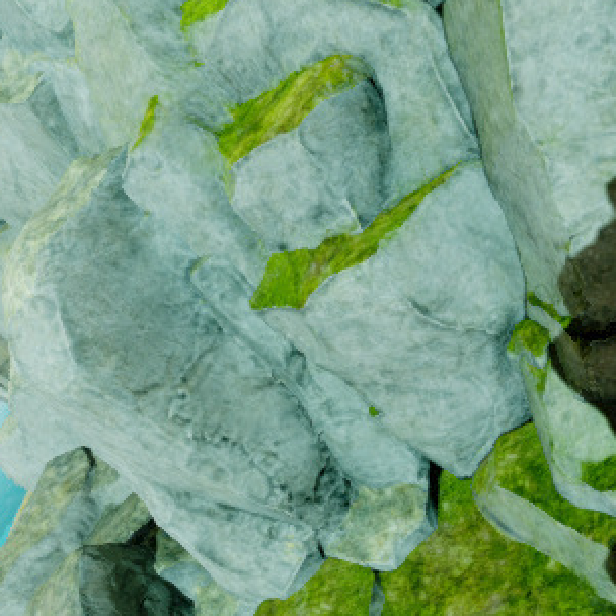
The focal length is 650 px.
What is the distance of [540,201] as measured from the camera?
4966mm

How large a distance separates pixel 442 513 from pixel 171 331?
3.92 metres

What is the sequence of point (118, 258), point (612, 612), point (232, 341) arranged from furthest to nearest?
1. point (232, 341)
2. point (118, 258)
3. point (612, 612)

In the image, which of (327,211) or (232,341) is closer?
(327,211)

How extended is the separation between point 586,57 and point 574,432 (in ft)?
10.3

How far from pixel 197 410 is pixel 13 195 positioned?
18.8ft

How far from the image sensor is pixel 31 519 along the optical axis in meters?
11.6

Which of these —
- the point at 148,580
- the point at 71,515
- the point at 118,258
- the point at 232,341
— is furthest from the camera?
the point at 71,515

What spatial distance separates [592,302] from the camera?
4.99 meters

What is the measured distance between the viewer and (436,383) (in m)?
6.60

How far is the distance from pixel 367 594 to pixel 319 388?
2483 millimetres

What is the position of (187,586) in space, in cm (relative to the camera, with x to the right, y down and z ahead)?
(-170, 400, 901)

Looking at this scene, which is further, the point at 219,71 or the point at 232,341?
the point at 232,341

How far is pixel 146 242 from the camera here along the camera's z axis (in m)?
7.23

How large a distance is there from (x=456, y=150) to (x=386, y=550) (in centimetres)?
456

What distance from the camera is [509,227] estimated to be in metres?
6.09

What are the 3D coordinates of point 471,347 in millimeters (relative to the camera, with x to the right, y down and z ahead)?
(1604, 409, 6189)

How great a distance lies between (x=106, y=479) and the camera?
38.1ft

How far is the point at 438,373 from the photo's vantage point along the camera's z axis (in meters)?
6.48

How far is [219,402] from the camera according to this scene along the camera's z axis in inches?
287

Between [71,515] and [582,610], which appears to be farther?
[71,515]

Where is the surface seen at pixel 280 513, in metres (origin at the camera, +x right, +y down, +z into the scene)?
(-0.30, 2.47, 7.50)

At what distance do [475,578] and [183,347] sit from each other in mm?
4085
